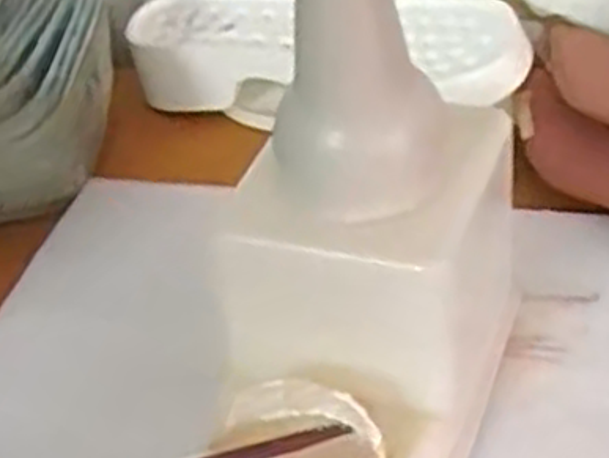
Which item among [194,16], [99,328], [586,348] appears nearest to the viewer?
[586,348]

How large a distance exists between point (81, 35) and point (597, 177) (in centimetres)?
29.5

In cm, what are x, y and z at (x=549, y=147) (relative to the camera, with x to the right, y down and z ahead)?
(13.8, -4.6, 60.4)

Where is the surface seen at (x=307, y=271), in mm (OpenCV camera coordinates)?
(1, 17, 429)

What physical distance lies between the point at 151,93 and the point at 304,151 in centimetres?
29.9

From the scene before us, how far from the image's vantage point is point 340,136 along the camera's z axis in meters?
0.41

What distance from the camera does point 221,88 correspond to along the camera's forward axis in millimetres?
689

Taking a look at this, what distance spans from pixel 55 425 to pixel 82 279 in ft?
0.27

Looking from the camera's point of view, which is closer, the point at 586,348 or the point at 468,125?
the point at 468,125

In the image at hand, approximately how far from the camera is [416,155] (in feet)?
1.38

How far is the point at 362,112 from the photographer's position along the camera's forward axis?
1.335 feet

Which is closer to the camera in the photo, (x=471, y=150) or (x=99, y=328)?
(x=471, y=150)

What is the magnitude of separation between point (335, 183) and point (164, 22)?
1.042ft

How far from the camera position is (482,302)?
46.7cm

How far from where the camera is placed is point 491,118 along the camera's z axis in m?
0.45

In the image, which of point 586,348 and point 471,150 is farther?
point 586,348

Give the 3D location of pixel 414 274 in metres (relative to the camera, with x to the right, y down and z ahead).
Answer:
(0.041, 0.017, 0.400)

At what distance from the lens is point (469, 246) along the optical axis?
421 millimetres

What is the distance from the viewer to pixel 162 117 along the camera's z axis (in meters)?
0.70

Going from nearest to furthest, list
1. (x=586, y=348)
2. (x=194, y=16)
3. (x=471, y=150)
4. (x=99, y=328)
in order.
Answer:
(x=471, y=150), (x=586, y=348), (x=99, y=328), (x=194, y=16)

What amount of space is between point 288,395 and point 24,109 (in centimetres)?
24.7

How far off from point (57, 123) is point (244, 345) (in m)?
0.20

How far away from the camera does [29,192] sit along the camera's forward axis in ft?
1.93
